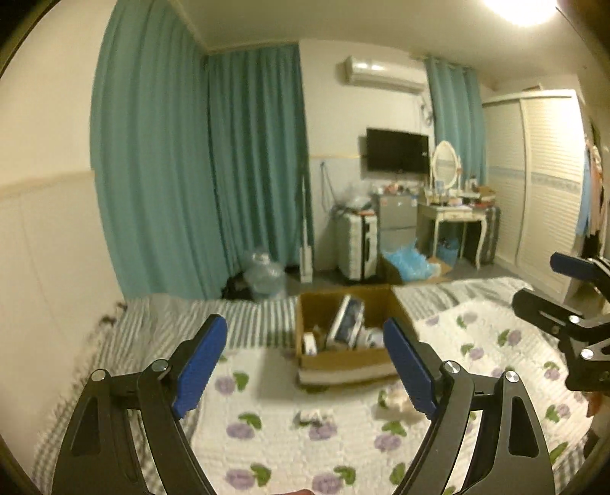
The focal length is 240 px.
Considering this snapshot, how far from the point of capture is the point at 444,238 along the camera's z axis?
7.264 ft

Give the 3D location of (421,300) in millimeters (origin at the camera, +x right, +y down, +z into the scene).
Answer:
(334, 126, 594)

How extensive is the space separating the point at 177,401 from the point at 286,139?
7.371 feet

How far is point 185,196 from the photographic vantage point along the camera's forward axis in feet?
4.549

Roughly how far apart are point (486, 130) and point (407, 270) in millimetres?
2263

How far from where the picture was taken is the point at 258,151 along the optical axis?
202.0 cm

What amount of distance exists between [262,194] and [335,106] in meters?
1.111

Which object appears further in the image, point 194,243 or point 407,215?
point 407,215

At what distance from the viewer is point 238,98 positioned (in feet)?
5.935

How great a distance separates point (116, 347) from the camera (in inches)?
16.88

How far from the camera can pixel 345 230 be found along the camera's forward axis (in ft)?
6.447

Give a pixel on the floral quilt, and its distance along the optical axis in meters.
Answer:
[343, 449], 0.271 meters

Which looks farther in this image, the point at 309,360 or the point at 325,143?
the point at 325,143

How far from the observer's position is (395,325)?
0.101 meters

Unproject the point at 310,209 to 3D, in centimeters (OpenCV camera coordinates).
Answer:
(6.9, -44.0, 219.8)

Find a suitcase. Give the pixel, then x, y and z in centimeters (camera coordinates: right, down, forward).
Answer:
[357, 246], at (45.0, -7.9, 191.7)

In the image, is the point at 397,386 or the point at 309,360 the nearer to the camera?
the point at 309,360

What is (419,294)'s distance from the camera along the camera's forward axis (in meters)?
0.618

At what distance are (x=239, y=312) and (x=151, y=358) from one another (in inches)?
11.00
